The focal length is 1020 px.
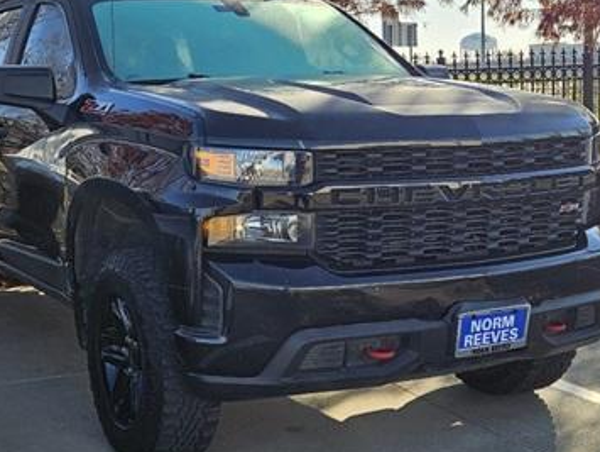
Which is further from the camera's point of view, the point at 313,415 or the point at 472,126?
the point at 313,415

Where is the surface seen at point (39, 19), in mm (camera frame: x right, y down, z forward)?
(-1312, -1040, 5058)

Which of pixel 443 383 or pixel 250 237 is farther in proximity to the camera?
pixel 443 383

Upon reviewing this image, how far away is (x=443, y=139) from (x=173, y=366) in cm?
126

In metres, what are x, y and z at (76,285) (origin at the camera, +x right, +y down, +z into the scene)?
(-0.94, 0.25, 4.26)

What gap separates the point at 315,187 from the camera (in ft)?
11.3

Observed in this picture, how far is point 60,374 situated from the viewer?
210 inches

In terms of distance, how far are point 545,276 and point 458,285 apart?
42 centimetres

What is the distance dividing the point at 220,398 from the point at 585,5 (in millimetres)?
9261

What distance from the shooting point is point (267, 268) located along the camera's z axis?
3.41 meters

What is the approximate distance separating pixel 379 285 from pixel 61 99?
1834 millimetres

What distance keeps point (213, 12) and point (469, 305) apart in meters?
2.11

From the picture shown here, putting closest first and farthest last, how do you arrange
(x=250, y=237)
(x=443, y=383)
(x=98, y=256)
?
(x=250, y=237)
(x=98, y=256)
(x=443, y=383)

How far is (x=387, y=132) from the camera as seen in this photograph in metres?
3.56

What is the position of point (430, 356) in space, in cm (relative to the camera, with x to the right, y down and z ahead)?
(45, 45, 356)

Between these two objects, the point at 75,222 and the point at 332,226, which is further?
the point at 75,222

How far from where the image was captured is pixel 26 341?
602cm

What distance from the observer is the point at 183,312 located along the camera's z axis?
11.5ft

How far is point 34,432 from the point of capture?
4449 millimetres

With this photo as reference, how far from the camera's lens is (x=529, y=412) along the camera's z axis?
15.3 feet

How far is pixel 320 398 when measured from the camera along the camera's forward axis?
485 centimetres

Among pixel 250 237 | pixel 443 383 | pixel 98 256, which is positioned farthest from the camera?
pixel 443 383

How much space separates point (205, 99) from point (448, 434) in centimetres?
179
